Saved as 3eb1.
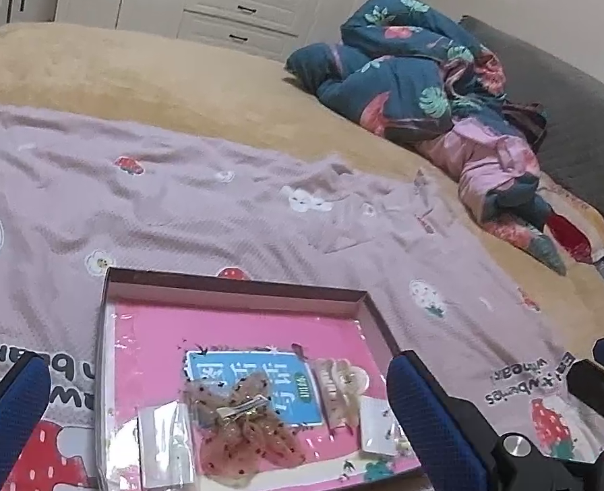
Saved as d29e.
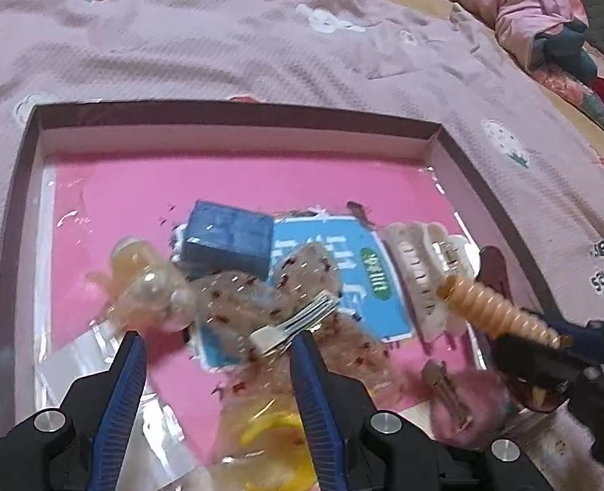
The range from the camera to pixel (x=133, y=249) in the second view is 15.6 cm.
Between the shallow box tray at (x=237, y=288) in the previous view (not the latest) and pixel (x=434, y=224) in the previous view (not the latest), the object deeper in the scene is pixel (x=434, y=224) in the previous view (not the latest).
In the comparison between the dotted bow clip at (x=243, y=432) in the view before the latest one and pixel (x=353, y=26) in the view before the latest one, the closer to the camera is the dotted bow clip at (x=243, y=432) in the view before the latest one.
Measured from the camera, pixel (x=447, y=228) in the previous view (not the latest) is 82.7 cm away.
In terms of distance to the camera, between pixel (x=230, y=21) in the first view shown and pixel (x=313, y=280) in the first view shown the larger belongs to pixel (x=230, y=21) in the first view shown.
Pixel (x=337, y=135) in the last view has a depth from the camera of 29.2 cm.
